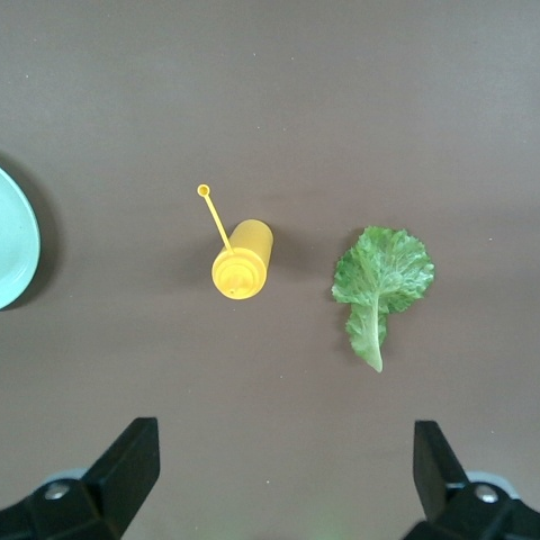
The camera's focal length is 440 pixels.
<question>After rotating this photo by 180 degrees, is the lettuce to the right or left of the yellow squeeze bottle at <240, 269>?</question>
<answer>Left.</answer>
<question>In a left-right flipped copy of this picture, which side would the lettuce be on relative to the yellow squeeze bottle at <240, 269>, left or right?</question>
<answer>Left.</answer>
